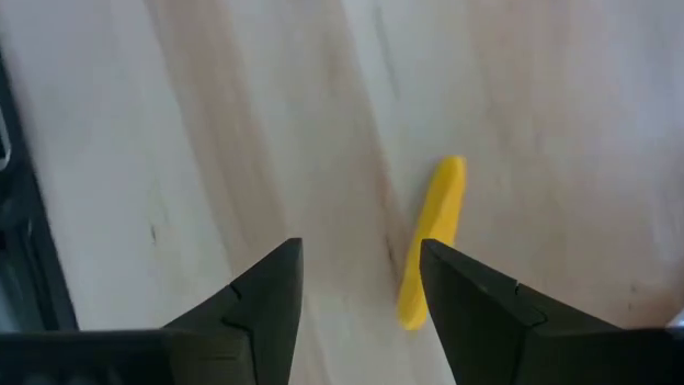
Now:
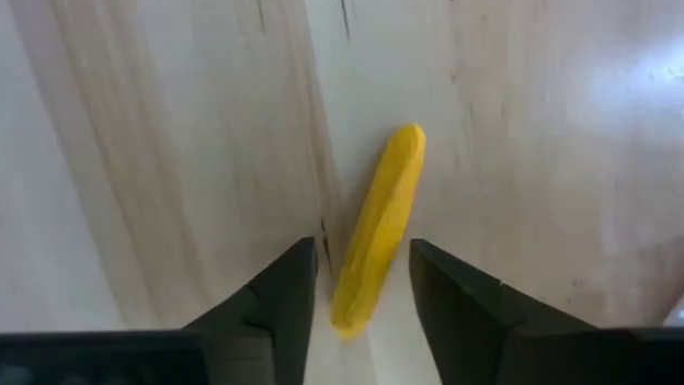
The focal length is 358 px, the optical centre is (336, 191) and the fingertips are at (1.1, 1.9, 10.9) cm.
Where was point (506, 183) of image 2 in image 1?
[549, 198]
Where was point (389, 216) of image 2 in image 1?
[438, 229]
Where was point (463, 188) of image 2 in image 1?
[508, 205]
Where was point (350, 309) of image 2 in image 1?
[410, 305]
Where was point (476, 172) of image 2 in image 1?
[517, 190]
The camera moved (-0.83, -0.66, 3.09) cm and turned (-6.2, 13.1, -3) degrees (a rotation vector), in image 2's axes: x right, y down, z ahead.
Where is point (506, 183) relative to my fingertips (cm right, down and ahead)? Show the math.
In image 1: (549, 198)
Lens distortion: small
Without the rotation = (549, 198) rotated by (6.2, -13.1, 3) degrees = (451, 168)
Parallax in x = 451 - 506 = -55 px
Pixels from centre = 451 - 336 = 115 px
Depth = (focal length × move right - pixels from centre × move ahead) / parallax = (358 × (-0.83) - 115 × 3.09) / (-55) = (-297.14 - 355.35) / (-55) = -652.49 / (-55) = 11.9 cm
Right of the camera = (x - centre x) × depth / focal length = (506 - 336) × 11.9 / 358 = 5.7 cm
Down from the camera = (y - centre y) × depth / focal length = (183 - 191) × 11.9 / 358 = -0.3 cm
Offset = (right, down, depth) - fingertips = (5.7, -0.3, 11.9) - (1.1, 1.9, 10.9) = (4.6, -2.2, 1.0) cm
Would closing now pinch that exact spot? no
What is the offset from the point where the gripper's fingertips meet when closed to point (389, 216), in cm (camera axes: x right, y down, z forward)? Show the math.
In image 1: (438, 229)
Lens distortion: small
Without the rotation = (438, 229) rotated by (6.2, -13.1, 3) degrees = (352, 192)
Parallax in x = 352 - 389 = -37 px
Pixels from centre = 352 - 336 = 16 px
Depth = (focal length × move right - pixels from centre × move ahead) / parallax = (358 × (-0.83) - 16 × 3.09) / (-37) = (-297.14 - 49.44) / (-37) = -346.58 / (-37) = 9.4 cm
Right of the camera = (x - centre x) × depth / focal length = (389 - 336) × 9.4 / 358 = 1.4 cm
Down from the camera = (y - centre y) × depth / focal length = (216 - 191) × 9.4 / 358 = 0.7 cm
Offset = (right, down, depth) - fingertips = (1.4, 0.7, 9.4) - (1.1, 1.9, 10.9) = (0.3, -1.2, -1.5) cm
Would closing now pinch that exact spot? maybe
